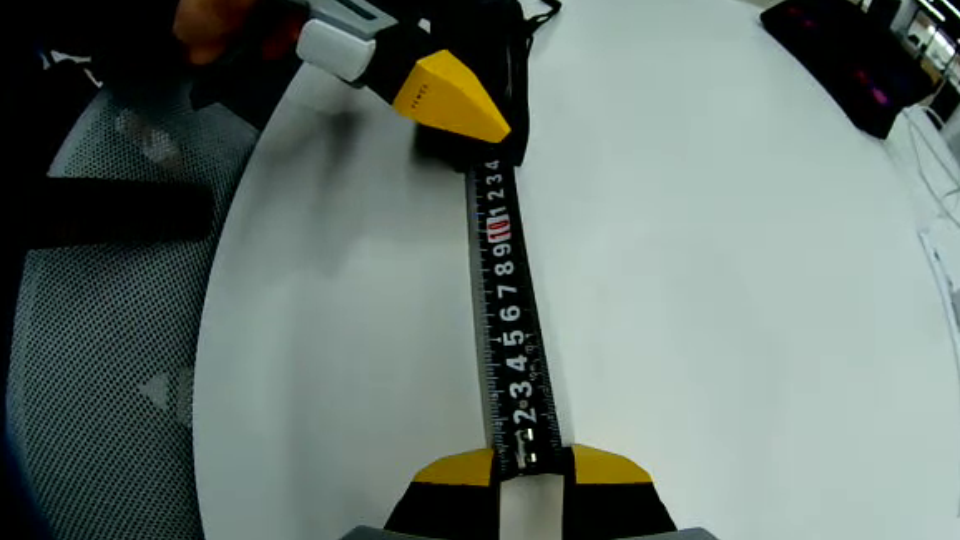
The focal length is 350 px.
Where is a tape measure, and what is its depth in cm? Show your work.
Position in the image: (515, 374)
Endpoints: (478, 323), (537, 315)
Span in the image = √((537 - 478)² + (323 - 315)²) = 60 px
Physical span ≈ 2.2 cm
Distance from the camera = focal length · physical span / span in the image = 350 · 2.2 / 60 = 12.8 cm
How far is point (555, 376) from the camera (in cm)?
13.9
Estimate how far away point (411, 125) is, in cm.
20.7
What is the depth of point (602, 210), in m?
0.171
